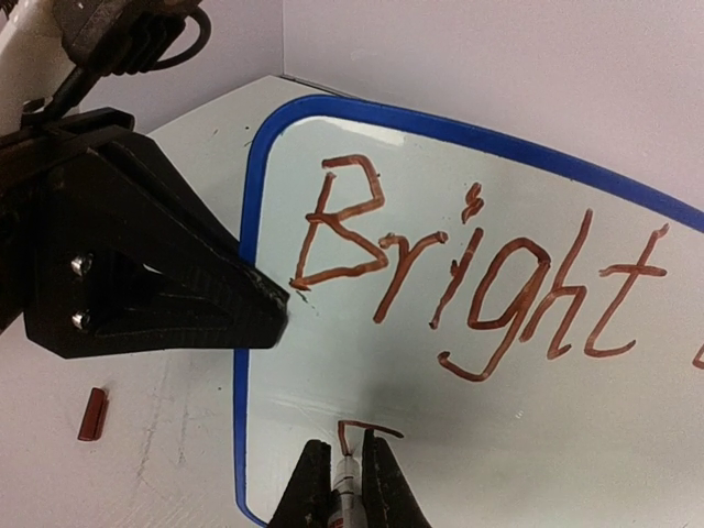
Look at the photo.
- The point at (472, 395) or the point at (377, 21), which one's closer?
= point at (472, 395)
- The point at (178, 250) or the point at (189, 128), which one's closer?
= point at (178, 250)
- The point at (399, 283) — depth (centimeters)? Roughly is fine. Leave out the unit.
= 11
